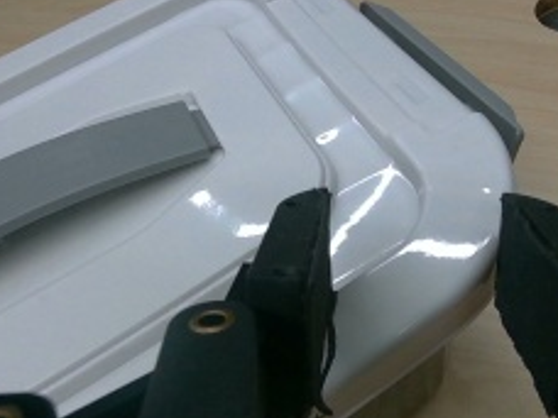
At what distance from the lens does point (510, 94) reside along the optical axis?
0.296m

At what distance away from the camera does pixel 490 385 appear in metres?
0.213

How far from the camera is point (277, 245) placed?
0.081 m

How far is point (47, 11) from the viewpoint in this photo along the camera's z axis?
523 mm

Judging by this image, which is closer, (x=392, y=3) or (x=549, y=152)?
(x=549, y=152)

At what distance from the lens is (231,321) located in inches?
2.74

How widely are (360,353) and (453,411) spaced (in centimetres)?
14.5

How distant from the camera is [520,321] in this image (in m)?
0.084

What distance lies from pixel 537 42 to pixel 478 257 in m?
0.278

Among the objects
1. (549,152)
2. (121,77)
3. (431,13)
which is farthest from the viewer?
(431,13)

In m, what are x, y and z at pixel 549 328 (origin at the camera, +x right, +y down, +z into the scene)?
(0.040, 0.018, 0.073)

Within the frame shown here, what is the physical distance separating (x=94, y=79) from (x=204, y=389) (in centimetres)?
17.6

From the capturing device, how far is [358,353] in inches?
3.65

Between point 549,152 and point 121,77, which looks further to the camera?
point 549,152

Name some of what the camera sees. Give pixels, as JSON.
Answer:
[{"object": "grey latch", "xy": [444, 74]}]

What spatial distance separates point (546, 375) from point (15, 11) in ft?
1.915

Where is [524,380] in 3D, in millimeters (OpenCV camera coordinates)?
(102, 72, 208)

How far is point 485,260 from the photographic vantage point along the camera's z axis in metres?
0.093
